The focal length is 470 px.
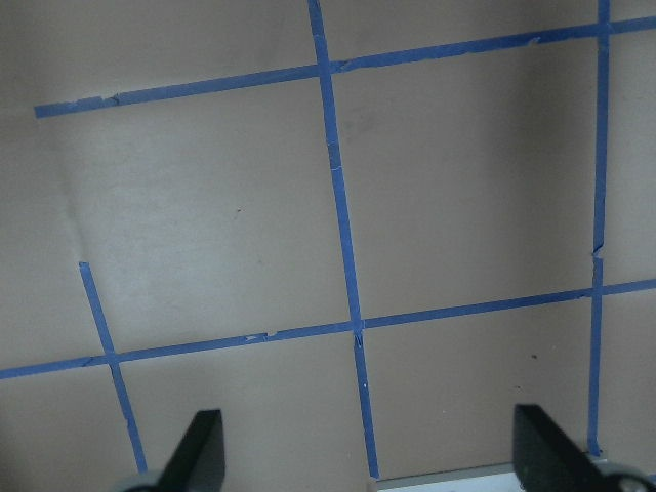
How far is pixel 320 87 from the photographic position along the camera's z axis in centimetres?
40.4

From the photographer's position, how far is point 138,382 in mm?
479

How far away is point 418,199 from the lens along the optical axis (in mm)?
434

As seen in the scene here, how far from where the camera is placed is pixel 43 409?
485 millimetres

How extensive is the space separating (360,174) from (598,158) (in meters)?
0.216

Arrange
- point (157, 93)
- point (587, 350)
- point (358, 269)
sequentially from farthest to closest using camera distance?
point (587, 350)
point (358, 269)
point (157, 93)

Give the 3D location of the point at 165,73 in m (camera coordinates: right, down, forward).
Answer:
(-0.141, -0.143, 0.398)

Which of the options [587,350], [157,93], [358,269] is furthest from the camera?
[587,350]

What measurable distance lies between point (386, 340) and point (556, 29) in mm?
318

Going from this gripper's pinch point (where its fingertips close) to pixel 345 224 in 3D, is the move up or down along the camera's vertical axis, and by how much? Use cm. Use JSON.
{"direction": "up", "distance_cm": 7.7}

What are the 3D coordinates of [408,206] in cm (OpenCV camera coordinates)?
(6.8, -3.4, 43.6)

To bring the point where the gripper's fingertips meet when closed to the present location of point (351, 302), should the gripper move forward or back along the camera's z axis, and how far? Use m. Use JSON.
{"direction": "forward", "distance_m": 0.302}

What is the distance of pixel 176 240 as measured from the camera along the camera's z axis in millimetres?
438

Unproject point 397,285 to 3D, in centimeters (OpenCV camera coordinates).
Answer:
(6.1, 4.1, 45.8)

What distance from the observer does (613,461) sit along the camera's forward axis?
0.526 meters

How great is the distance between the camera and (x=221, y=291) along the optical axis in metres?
0.454

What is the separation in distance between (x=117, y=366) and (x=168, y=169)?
0.682 ft

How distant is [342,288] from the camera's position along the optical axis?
0.457 m

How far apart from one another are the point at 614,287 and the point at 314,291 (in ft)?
0.969

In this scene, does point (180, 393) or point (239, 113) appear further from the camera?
point (180, 393)

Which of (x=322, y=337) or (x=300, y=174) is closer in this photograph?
(x=300, y=174)

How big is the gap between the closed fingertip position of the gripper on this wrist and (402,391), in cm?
35.0

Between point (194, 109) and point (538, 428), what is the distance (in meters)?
0.368

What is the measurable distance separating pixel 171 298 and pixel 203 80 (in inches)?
8.02

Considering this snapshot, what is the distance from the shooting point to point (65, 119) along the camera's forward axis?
15.95 inches

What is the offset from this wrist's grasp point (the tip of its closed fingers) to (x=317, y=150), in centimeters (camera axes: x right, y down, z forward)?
(-2.6, -14.2, 25.9)
